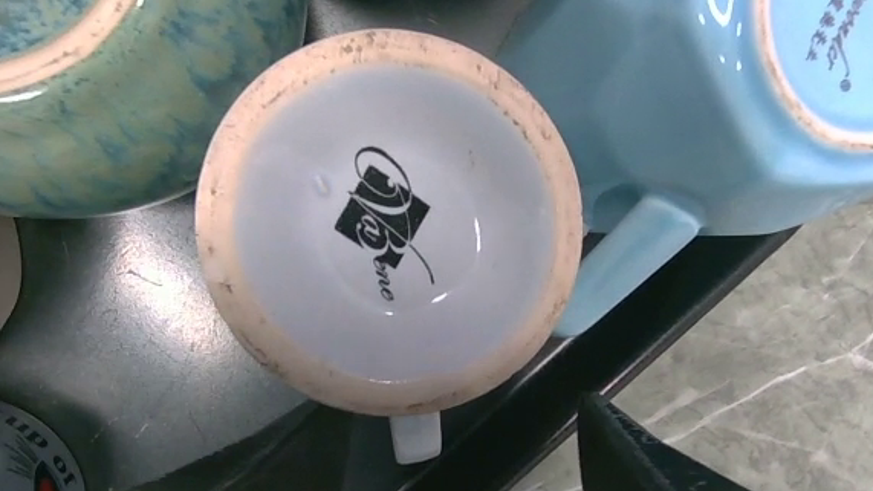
In image terms, to be aligned with the gripper, the green cup must travel to the right.
compared to the green cup, the light blue mug is more to the right in this shot.
Since the black tray seen at (124, 329) won't move, the light blue mug must go to the left in the image to meet it.
The way the light blue mug must go, vertically in the frame, to land at the black tray seen at (124, 329) is down.
The way the black tray seen at (124, 329) must go, vertically in the frame, to land at the green cup is up.
the black tray seen at (124, 329) is the destination; in depth from the camera, the light blue mug goes farther
toward the black tray seen at (124, 329), the camera-relative depth direction for the green cup: farther
